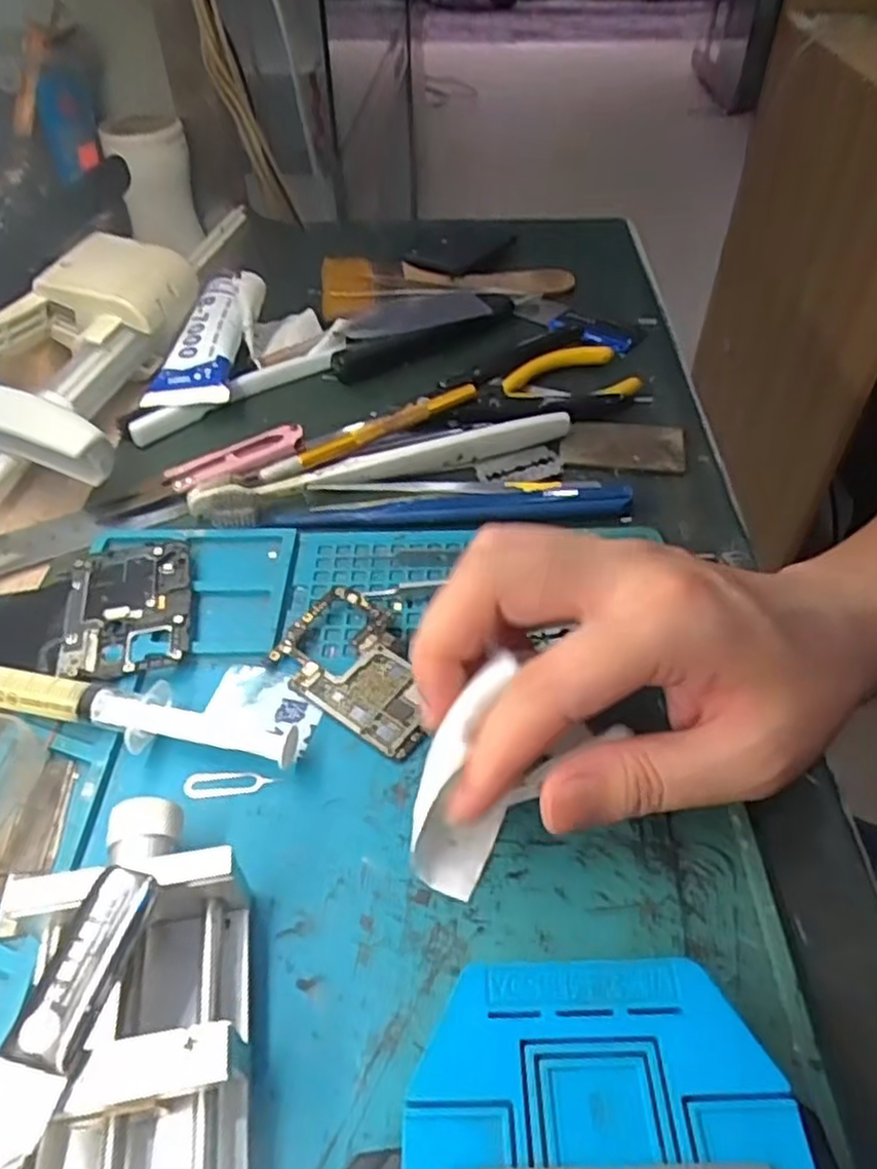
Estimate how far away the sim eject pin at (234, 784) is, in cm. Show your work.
Edge pixels: (182, 788), (274, 781)
Real size ~ 3.0 cm
Size in pixels = sqrt((274 - 182)**2 + (788 - 781)**2) = 92 px
Focal length ~ 740 px
Depth = focal length * real size / size in pixels = 740 * 3.0 / 92 = 24.1 cm
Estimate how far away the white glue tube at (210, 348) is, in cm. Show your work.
Edge pixels: (253, 273), (178, 406)
Real size ~ 8.6 cm
Size in pixels = sqrt((253 - 178)**2 + (406 - 273)**2) = 153 px
Depth = focal length * real size / size in pixels = 740 * 8.6 / 153 = 41.6 cm
